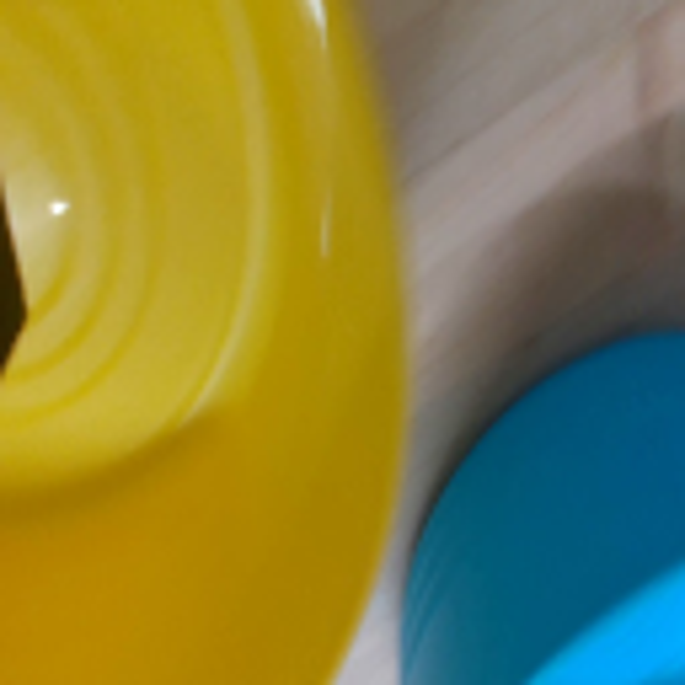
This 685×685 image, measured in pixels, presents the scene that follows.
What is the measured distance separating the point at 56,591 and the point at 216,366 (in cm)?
3.8

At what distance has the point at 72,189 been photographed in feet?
0.322

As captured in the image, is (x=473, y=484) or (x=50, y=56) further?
(x=473, y=484)

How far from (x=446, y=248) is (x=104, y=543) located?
0.226 feet

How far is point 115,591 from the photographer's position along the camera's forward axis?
0.111m

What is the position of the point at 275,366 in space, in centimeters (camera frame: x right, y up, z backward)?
(-1.1, -0.3, -10.6)

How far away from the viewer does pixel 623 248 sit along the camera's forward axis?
11.8cm

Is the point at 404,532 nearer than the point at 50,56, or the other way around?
the point at 50,56

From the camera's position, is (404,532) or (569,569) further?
(404,532)

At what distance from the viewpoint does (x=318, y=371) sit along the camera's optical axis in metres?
0.099

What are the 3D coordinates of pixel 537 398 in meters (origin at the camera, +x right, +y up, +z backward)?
(0.036, -0.008, -0.124)

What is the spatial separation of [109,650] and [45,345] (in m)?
0.038

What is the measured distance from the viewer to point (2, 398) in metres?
0.109

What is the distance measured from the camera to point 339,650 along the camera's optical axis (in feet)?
0.306

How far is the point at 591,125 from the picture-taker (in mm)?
106

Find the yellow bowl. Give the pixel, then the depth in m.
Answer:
(189, 323), 0.109 m

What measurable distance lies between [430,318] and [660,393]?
0.130 ft

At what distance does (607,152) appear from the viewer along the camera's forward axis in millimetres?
109
